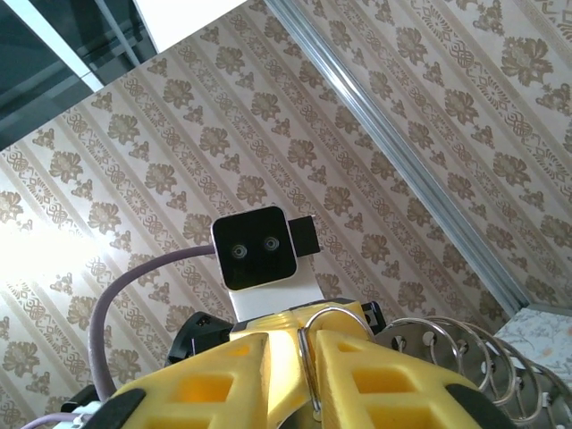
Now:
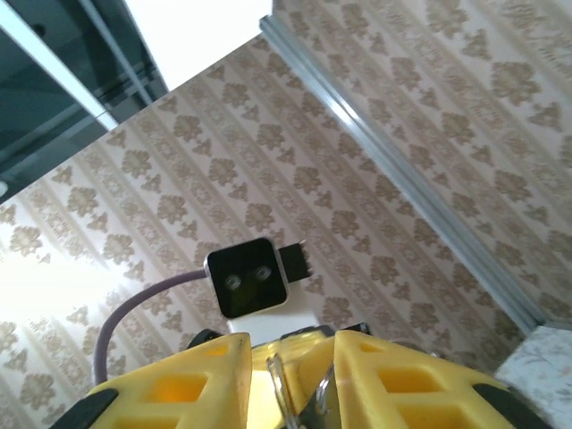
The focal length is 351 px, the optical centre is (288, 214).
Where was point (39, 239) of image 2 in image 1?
[20, 204]
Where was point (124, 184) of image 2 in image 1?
[110, 150]
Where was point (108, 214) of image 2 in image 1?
[93, 181]
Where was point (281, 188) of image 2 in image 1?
[275, 160]
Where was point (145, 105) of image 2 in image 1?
[132, 66]
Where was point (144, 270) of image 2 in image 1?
[131, 240]
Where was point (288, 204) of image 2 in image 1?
[281, 177]
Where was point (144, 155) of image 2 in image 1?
[131, 120]
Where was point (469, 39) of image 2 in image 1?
[483, 11]
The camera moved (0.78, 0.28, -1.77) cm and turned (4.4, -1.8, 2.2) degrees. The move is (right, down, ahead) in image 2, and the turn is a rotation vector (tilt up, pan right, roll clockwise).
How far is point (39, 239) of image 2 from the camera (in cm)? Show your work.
In image 1: (20, 204)
Lens distortion: small
Corrected for the turn = (20, 204) rotated by (-4.4, 1.8, -2.2) degrees = (37, 241)
Shift in x = 37 - 39 = -2 px, too small to triangulate
Depth by eye: about 74.3 cm
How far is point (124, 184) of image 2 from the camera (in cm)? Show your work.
In image 1: (110, 150)
Lens distortion: small
Corrected for the turn = (110, 150) rotated by (-4.4, 1.8, -2.2) degrees = (124, 185)
Shift in y = 185 - 184 = 1 px, too small to triangulate
Depth by eye: about 78.1 cm
